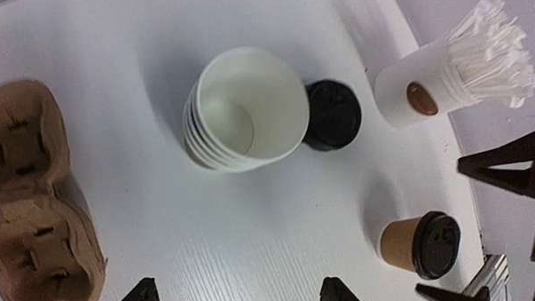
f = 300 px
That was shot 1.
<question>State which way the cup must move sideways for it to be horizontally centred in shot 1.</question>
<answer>left</answer>
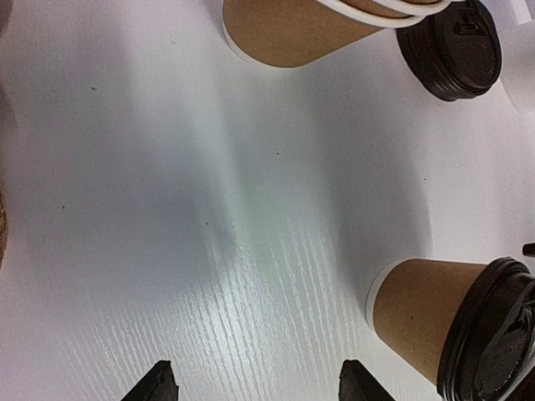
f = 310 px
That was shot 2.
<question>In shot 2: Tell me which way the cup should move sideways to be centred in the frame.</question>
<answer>left</answer>
